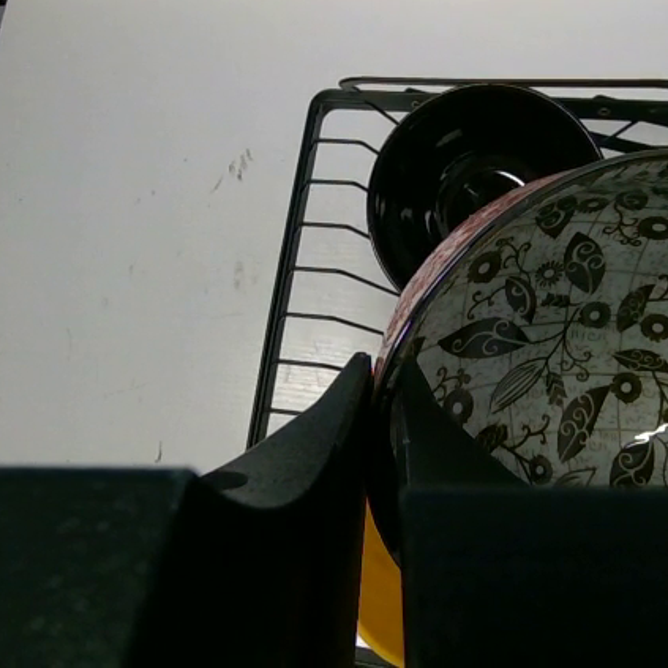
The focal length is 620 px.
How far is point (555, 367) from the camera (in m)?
0.18
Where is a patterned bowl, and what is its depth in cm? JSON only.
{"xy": [624, 324], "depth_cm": 17.9}
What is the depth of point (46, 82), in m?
0.52
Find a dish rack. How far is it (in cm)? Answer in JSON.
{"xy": [334, 297], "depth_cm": 43.1}
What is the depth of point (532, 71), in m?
0.45
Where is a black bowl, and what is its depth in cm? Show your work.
Pixel: (480, 139)
Opposite edges: (369, 224), (555, 103)
Size in the image = √((555 − 369)² + (224 − 103)²) = 222 px
True size ≈ 10.1 cm
Distance from the camera = focal length × true size / size in the image = 620 × 10.1 / 222 = 28.2 cm
